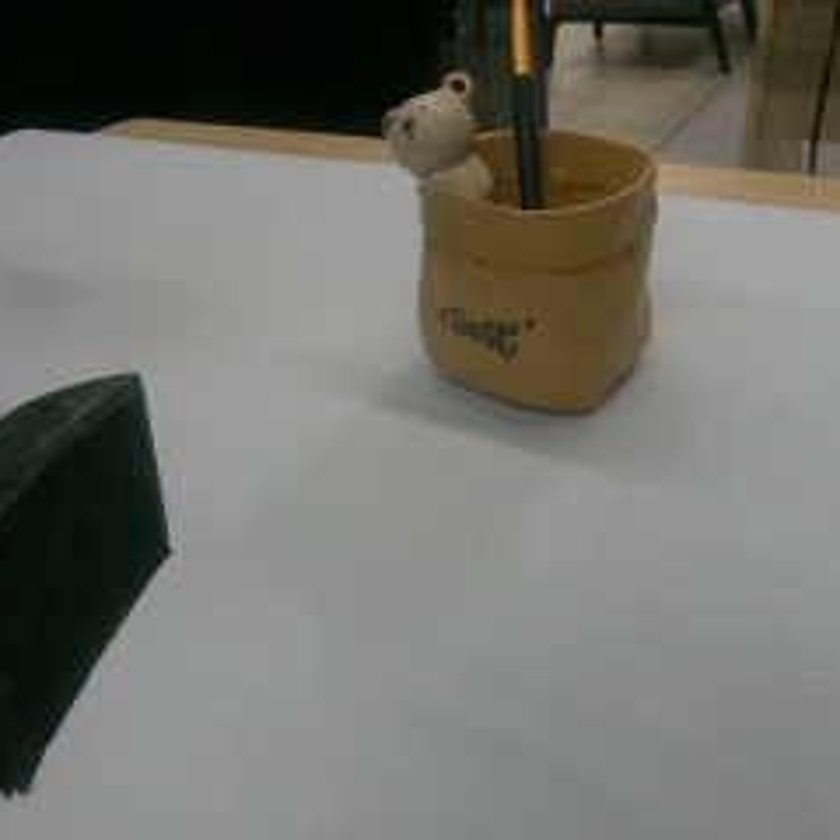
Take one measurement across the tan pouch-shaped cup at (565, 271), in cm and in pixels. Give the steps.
Physical size ≈ 7.5 cm
Opposite edges: (421, 271), (645, 271)
Apparent size = 645 − 421 = 224 px
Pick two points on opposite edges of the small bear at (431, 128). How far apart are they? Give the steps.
Physical size ≈ 2.9 cm
Opposite edges: (424, 91), (444, 187)
Apparent size = √((444 − 424)² + (187 − 91)²) = 98 px
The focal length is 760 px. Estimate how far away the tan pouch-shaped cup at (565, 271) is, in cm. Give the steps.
Distance from the camera = focal length × physical size ÷ apparent size = 760 × 7.5 ÷ 224 = 25.4 cm
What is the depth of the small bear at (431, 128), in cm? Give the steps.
Distance from the camera = focal length × physical size ÷ apparent size = 760 × 2.9 ÷ 98 = 22.5 cm
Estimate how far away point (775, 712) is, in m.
0.17
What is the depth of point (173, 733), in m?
0.18
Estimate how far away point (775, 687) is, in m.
0.18
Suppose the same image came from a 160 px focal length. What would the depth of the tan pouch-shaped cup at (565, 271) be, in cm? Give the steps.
Distance from the camera = focal length × physical size ÷ apparent size = 160 × 7.5 ÷ 224 = 5.4 cm
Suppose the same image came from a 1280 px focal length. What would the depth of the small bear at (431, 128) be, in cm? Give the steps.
Distance from the camera = focal length × physical size ÷ apparent size = 1280 × 2.9 ÷ 98 = 37.9 cm
